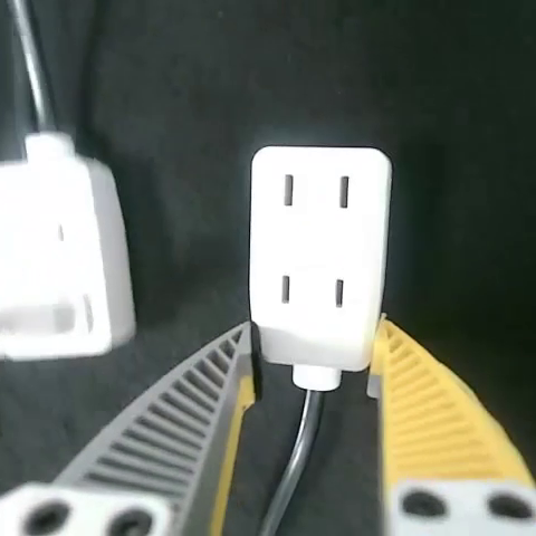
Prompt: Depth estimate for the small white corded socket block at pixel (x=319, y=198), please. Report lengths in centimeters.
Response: ~10.8 centimeters

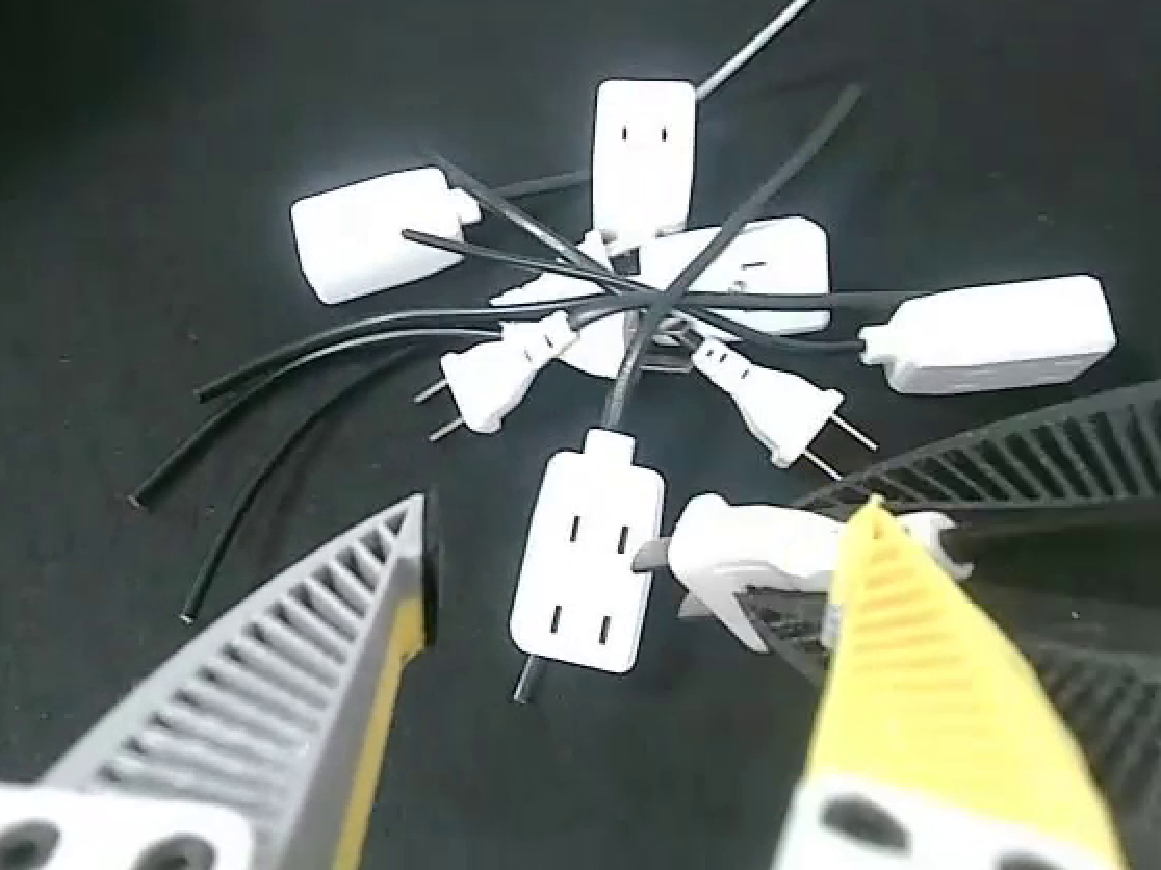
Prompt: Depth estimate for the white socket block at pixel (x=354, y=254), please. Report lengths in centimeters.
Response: ~28.3 centimeters

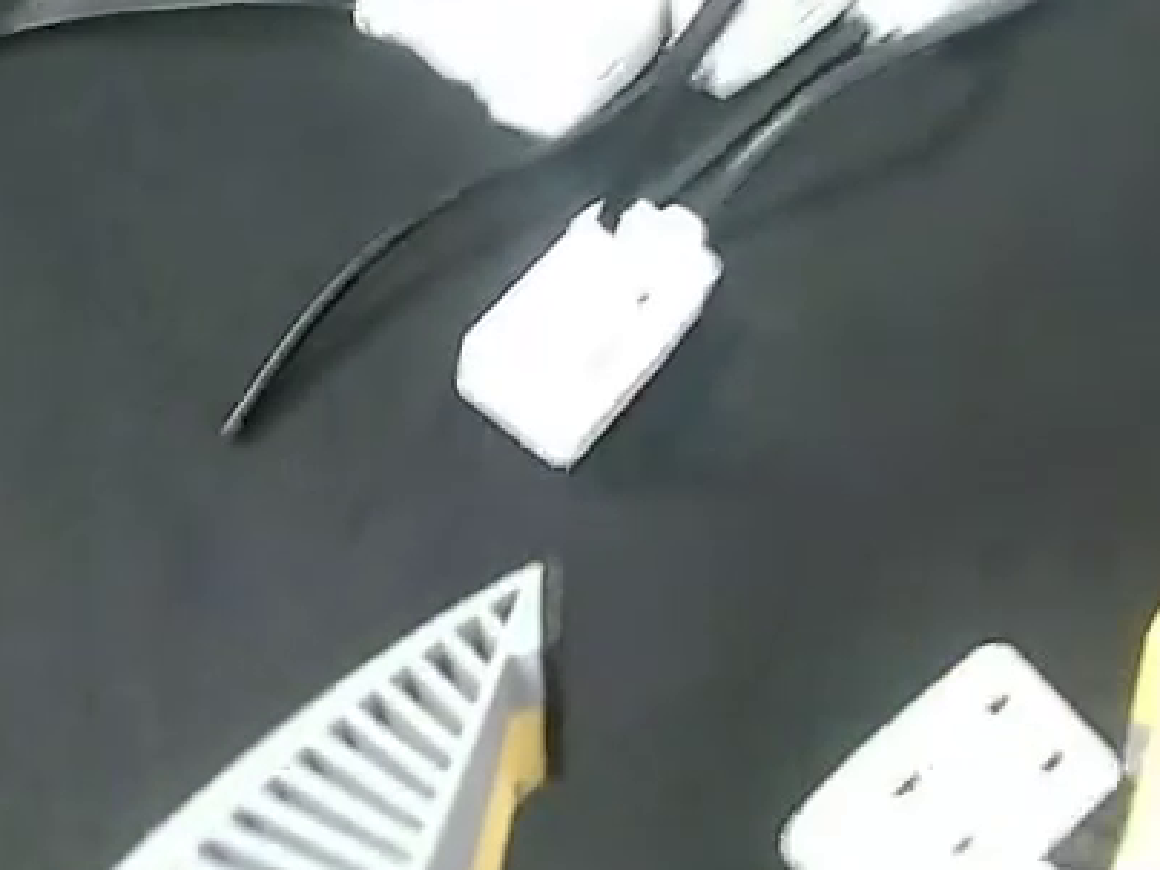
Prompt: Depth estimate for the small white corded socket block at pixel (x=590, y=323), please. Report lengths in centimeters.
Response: ~25.0 centimeters

